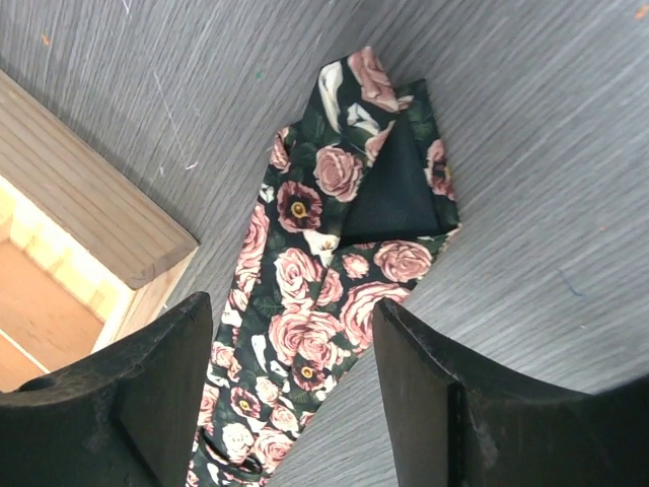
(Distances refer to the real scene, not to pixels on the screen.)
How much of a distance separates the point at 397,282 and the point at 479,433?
0.121 meters

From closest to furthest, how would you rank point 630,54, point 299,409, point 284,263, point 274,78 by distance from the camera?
point 630,54, point 274,78, point 284,263, point 299,409

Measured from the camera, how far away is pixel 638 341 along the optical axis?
164mm

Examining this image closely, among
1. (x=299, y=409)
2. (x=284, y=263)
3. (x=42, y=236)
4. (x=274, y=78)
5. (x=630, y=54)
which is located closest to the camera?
(x=630, y=54)

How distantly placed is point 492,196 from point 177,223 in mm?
147

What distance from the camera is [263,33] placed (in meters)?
0.162

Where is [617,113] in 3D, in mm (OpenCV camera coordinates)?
(87, -39, 135)

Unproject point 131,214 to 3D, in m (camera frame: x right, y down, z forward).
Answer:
(-0.093, -0.014, 0.205)

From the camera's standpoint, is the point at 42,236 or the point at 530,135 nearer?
the point at 530,135

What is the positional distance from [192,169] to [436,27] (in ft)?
0.391

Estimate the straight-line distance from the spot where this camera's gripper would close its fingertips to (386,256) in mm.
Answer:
49

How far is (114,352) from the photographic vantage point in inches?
3.50

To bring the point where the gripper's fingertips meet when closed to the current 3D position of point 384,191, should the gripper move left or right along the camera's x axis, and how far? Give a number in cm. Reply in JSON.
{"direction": "right", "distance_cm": 3.4}

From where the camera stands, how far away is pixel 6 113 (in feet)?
0.656

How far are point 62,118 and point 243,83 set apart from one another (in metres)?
0.111

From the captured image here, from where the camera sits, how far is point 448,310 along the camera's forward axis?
186mm

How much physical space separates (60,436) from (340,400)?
197mm

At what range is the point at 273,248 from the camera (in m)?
0.193

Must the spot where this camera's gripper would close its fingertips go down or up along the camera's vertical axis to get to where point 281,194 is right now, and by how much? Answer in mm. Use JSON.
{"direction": "up", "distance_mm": 40}

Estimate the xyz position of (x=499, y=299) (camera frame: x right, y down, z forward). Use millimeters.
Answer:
(69, 22, 176)

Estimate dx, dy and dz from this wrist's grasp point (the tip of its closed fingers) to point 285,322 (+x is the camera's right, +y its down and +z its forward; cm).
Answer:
(-0.7, 1.8, 6.0)

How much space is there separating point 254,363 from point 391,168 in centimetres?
13.1

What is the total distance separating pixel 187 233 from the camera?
219 mm

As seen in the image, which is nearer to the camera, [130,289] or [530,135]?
[530,135]

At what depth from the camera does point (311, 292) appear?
19.3 cm

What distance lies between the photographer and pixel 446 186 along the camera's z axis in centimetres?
15.9

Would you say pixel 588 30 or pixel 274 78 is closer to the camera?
pixel 588 30
